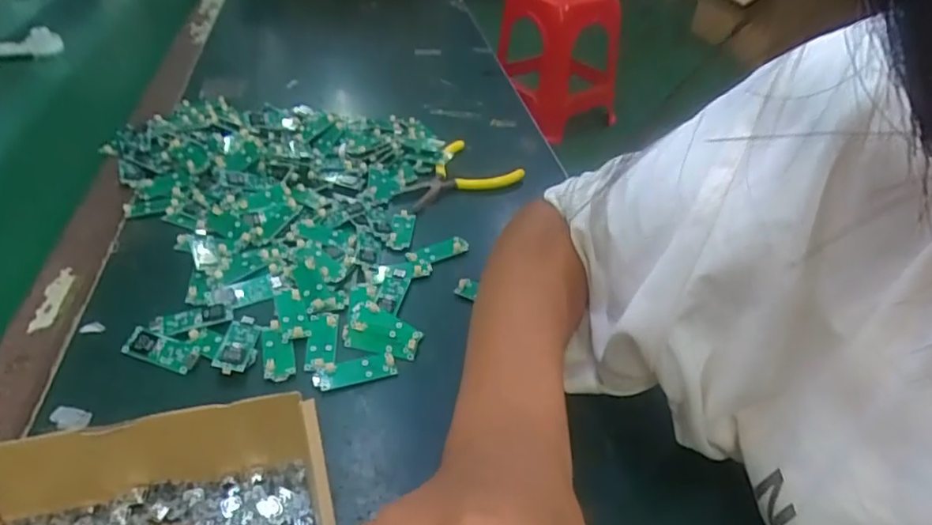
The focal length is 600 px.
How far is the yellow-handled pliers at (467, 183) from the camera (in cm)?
57.3
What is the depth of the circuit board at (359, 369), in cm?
38.1
